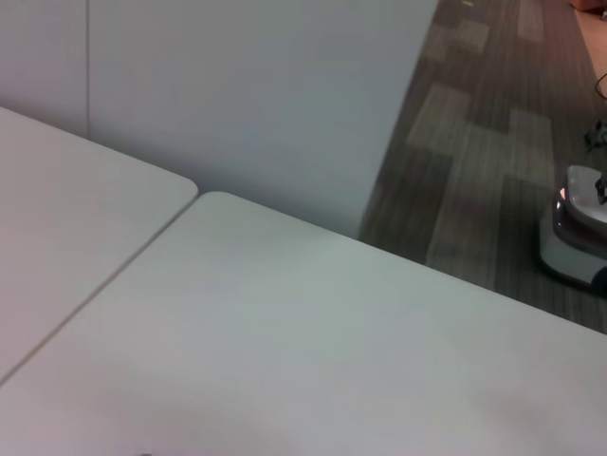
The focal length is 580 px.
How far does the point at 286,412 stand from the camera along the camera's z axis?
493 mm

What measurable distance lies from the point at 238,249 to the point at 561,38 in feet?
15.65

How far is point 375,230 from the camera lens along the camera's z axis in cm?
208.3

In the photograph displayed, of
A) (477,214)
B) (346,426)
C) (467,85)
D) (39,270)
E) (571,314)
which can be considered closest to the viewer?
(346,426)

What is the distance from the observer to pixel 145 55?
0.71m

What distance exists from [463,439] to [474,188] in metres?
2.08

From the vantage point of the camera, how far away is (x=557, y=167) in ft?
9.03

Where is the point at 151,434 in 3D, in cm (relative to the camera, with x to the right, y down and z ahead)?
(-11.3, 15.8, 45.4)

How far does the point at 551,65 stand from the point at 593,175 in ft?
7.09

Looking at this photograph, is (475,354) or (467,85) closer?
(475,354)

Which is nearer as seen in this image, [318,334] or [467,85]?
[318,334]

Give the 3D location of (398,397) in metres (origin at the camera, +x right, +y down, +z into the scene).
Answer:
(0.093, 0.151, 0.529)

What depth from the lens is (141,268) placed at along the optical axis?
60.2cm

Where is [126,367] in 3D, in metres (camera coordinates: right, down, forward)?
(-0.146, 0.117, 0.500)

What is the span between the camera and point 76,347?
1.666 feet

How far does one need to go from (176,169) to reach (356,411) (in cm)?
42.5

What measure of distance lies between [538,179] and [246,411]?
8.045 feet

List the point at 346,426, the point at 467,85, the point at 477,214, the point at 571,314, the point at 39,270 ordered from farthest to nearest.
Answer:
the point at 467,85
the point at 477,214
the point at 571,314
the point at 39,270
the point at 346,426

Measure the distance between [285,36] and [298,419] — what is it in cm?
40.0

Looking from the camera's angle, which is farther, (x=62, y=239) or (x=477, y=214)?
(x=477, y=214)

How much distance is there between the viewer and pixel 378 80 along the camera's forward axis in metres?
0.63

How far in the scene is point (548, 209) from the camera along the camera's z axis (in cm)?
220.5

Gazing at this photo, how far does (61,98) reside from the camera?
787mm
